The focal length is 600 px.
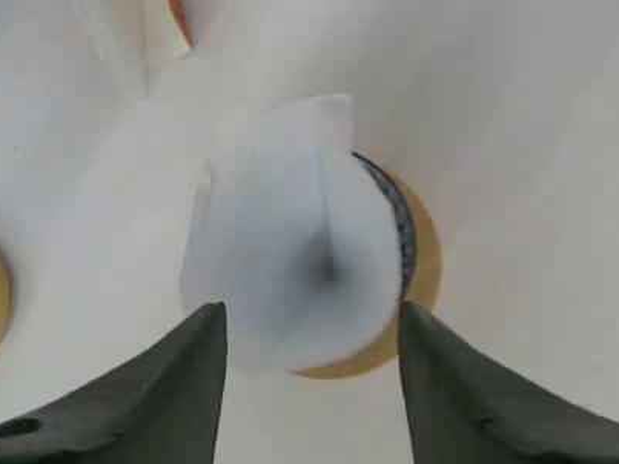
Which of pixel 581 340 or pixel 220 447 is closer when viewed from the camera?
pixel 581 340

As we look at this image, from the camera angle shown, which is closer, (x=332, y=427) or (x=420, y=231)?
(x=420, y=231)

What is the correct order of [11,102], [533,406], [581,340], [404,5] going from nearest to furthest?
1. [533,406]
2. [581,340]
3. [404,5]
4. [11,102]

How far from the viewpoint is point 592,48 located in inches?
18.05

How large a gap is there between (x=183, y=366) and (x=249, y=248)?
17.4 cm

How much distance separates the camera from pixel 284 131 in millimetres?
253

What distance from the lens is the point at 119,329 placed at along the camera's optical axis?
0.48m

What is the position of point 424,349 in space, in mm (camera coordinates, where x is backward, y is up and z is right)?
(-113, -22, 22)

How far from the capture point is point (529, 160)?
449 millimetres

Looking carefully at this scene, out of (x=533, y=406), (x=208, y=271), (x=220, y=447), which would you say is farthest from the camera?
(x=220, y=447)

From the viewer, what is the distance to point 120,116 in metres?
0.52

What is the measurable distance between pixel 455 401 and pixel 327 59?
443 mm

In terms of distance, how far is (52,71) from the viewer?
54.7 centimetres

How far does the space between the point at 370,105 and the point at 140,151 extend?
0.20m

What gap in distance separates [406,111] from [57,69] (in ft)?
1.04

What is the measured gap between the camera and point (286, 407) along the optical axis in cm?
44.5

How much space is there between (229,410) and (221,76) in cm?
27.5

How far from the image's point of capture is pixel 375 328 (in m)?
0.23

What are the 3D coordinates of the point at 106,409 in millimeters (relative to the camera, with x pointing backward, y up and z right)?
(-83, -25, -28)

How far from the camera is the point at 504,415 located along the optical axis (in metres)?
0.08

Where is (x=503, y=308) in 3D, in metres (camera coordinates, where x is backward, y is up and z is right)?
(-0.430, -0.055, 0.140)

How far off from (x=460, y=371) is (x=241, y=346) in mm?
150

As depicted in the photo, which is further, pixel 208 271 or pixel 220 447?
pixel 220 447
